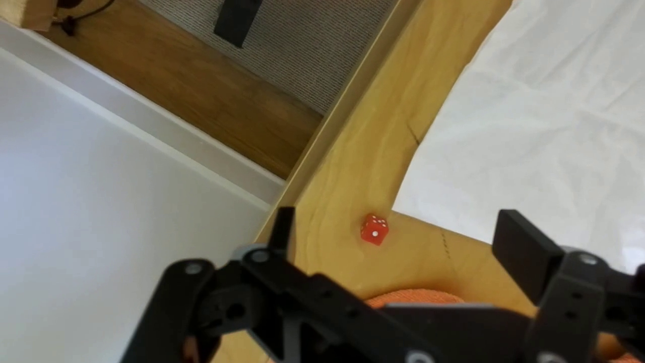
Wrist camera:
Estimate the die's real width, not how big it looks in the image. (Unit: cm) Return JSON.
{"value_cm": 1.8}

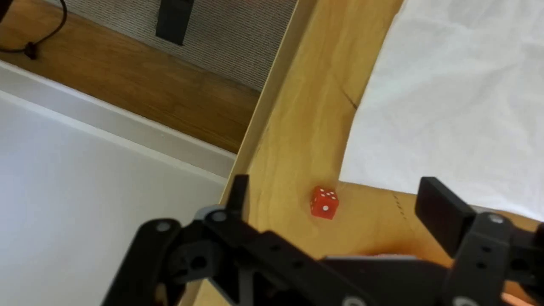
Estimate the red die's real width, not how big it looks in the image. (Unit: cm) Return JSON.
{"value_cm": 1.9}

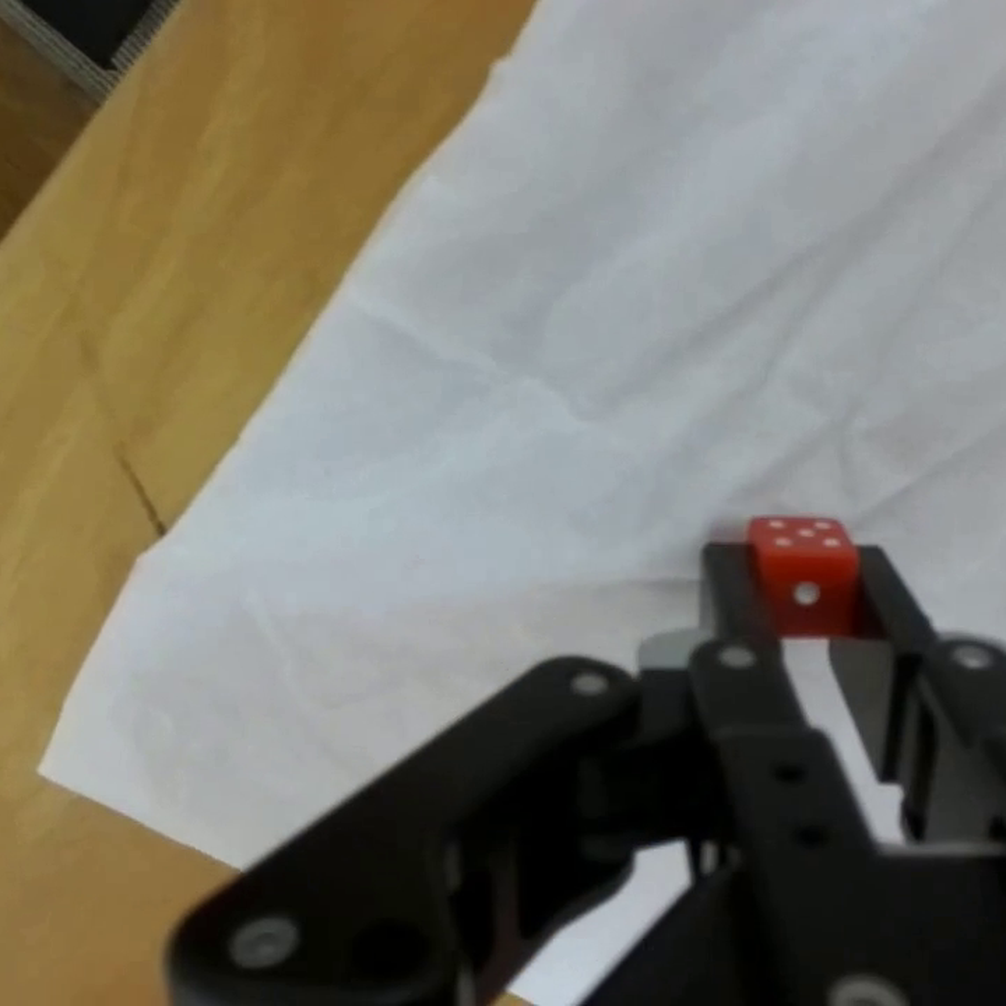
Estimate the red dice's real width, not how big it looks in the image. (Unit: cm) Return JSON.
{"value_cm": 1.5}

